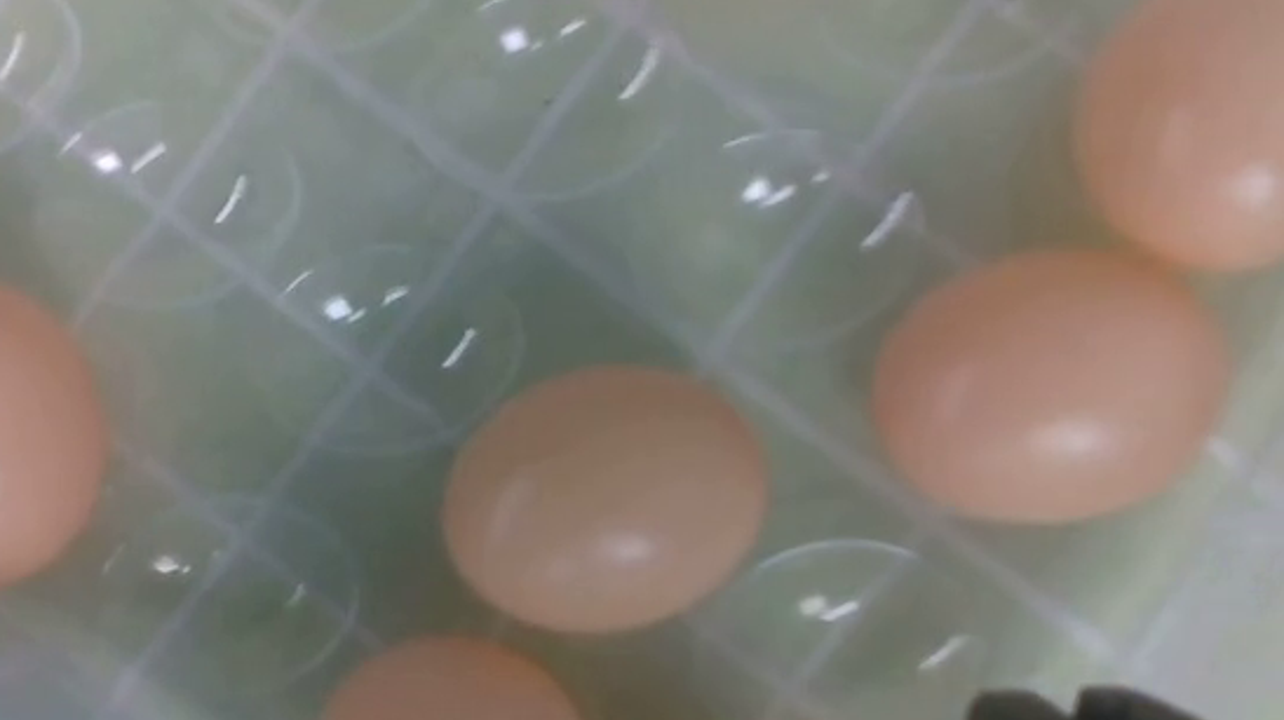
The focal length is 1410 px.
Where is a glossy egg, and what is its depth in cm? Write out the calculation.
Position in the image: (1052, 388)
Edges: (1051, 252), (1051, 521)
Size in the image = 521 - 252 = 269 px
Actual size ~ 4.4 cm
Distance from the camera = focal length * actual size / size in the image = 1410 * 4.4 / 269 = 23.1 cm
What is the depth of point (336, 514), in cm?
26.8
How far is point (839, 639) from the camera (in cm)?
25.7
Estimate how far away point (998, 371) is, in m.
0.220
